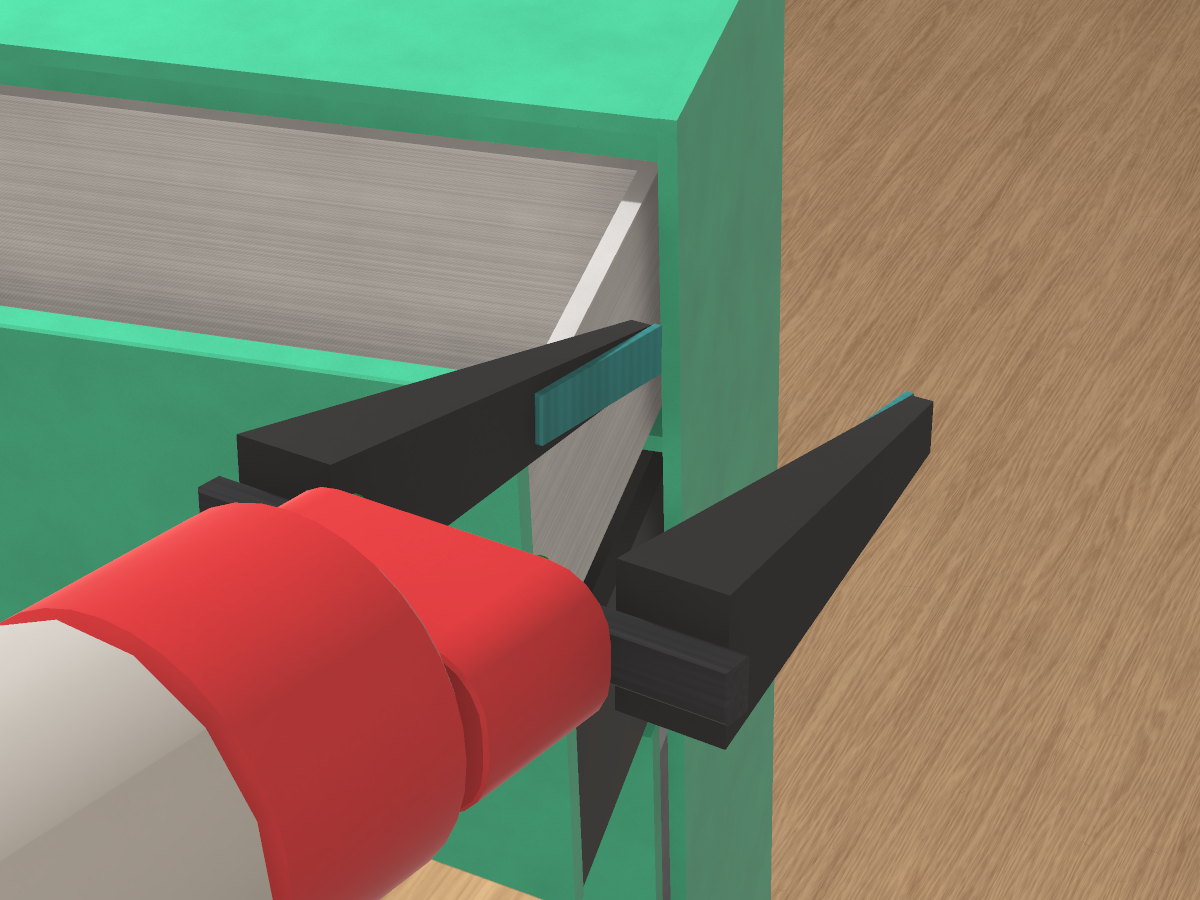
The z-distance from the camera to the spot at pixel 66,745 is 30.3 cm.
Of the spot at pixel 1113,184 and the spot at pixel 570,615, the one in front from the camera's view is the spot at pixel 570,615.
The distance of the spot at pixel 366,892 from the spot at pixel 803,384 is about 179.9 cm.
The depth gap between the spot at pixel 200,545 and the farther spot at pixel 803,384 is 178.4 cm.
When the spot at pixel 366,892 and the spot at pixel 751,137 are compared by camera distance, the farther is the spot at pixel 751,137.
The segment joining the spot at pixel 570,615 and the spot at pixel 751,137 has a length of 76.9 cm.
Taking depth into account, the spot at pixel 1113,184 and the spot at pixel 66,745 are 214.2 cm apart.
